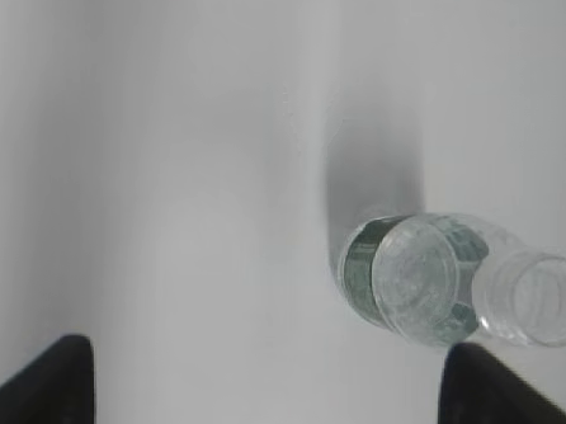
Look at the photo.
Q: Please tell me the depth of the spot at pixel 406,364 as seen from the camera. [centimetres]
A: 37.8
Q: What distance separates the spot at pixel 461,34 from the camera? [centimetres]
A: 40.2
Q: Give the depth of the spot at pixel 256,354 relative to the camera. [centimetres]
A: 36.8
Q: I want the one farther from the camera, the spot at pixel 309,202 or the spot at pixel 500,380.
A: spot at pixel 309,202
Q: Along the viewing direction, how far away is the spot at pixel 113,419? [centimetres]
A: 35.5
